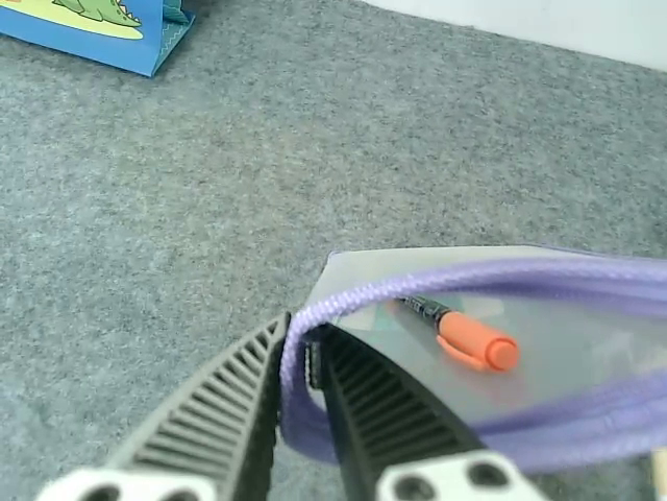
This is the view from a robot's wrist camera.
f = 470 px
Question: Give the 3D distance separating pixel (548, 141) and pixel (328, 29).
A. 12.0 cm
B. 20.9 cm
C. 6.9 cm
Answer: B

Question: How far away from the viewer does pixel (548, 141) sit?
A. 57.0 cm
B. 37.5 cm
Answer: B

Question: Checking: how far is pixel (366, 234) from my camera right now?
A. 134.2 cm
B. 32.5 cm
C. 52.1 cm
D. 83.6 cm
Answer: B

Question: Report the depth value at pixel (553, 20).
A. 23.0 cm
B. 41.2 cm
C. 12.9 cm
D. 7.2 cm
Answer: B

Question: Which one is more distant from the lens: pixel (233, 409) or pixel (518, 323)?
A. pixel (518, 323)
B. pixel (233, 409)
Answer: A

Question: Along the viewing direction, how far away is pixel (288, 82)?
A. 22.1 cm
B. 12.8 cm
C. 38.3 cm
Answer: C

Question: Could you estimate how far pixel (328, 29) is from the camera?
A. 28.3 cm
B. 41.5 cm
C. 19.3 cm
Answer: B

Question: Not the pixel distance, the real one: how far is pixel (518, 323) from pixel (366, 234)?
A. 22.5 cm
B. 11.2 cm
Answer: B

